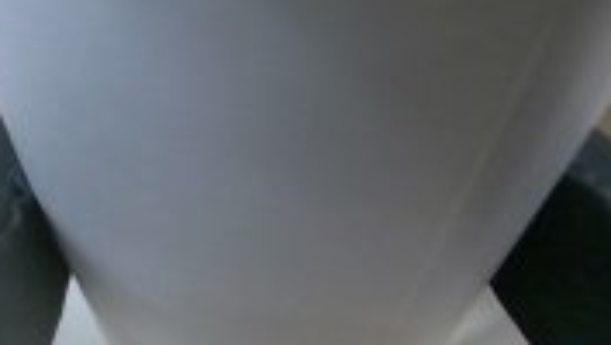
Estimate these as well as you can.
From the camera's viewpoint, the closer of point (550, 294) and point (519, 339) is point (550, 294).
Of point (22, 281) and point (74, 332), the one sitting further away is point (74, 332).
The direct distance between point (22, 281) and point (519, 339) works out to 10.4 cm.
